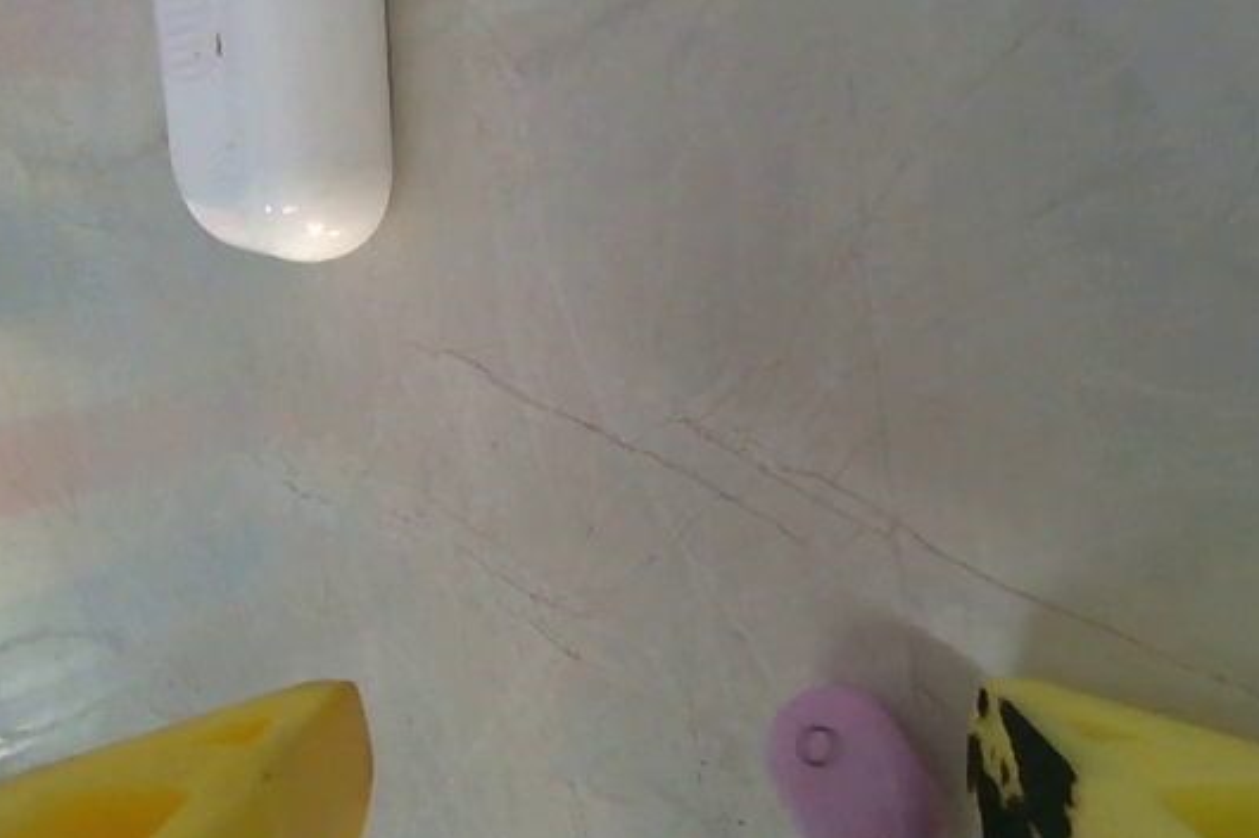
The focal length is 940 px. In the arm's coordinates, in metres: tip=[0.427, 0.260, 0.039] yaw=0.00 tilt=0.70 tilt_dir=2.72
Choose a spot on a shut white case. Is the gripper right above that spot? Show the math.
Shut white case: pixel (271, 43)
Spot straight below the gripper: (793, 637)
Error right in the picture ≈ -0.069 m
Error up in the picture ≈ 0.073 m
Picture right, in the arm's axes = (cos(yaw), sin(yaw)) = (cos(0.00), sin(0.00)) = (1.000, 0.000)
Picture up, in the arm's axes = (-sin(yaw), cos(yaw)) = (0.000, 1.000)
Move = error right · picture right + error up · picture up = -0.069 · (1.000, 0.000) + 0.073 · (0.000, 1.000) = (-0.069, 0.073) m
Goal = tip + move = (0.427, 0.260) + (-0.069, 0.073) = (0.358, 0.333) m
Distance to move = √((-0.069)² + 0.073²) = 0.100 m
Lined up (within 0.02 m)? 0.100 ≥ 0.02, so no
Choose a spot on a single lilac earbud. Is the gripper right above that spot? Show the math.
Single lilac earbud: pixel (853, 784)
Spot straight below the gripper: (793, 637)
Error right in the picture ≈ 0.012 m
Error up in the picture ≈ -0.010 m
Picture right, in the arm's axes = (cos(yaw), sin(yaw)) = (cos(0.00), sin(0.00)) = (1.000, 0.000)
Picture up, in the arm's axes = (-sin(yaw), cos(yaw)) = (0.000, 1.000)
Move = error right · picture right + error up · picture up = 0.012 · (1.000, 0.000) + (-0.010) · (0.000, 1.000) = (0.012, -0.010) m
Goal = tip + move = (0.427, 0.260) + (0.012, -0.010) = (0.439, 0.250) m
Distance to move = √(0.012² + (-0.010)²) = 0.016 m
Lined up (within 0.02 m)? 0.016 < 0.02, so yes
